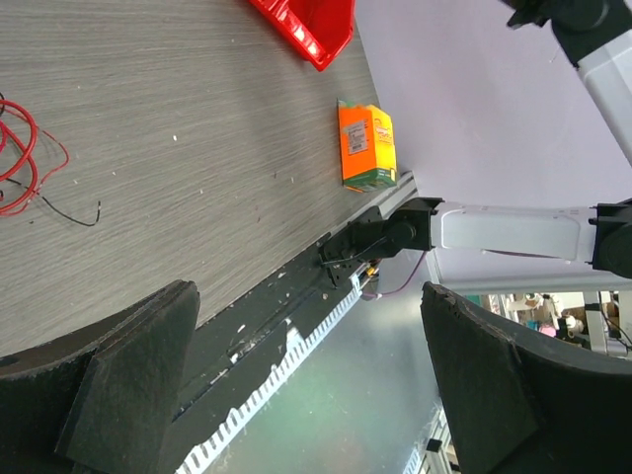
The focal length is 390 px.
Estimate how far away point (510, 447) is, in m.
0.083
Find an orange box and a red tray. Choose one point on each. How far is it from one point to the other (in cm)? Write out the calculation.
Orange box: pixel (367, 145), depth ~ 62.4 cm
Red tray: pixel (323, 39), depth ~ 60.2 cm
Offset across the image ~ 17.6 cm
Depth offset = 62.4 - 60.2 = 2.2 cm
Distance = sqrt(offset across the image**2 + depth offset**2) = sqrt(17.6**2 + 2.2**2) = 17.7 cm
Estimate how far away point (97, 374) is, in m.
0.079
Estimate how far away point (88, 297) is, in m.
0.323
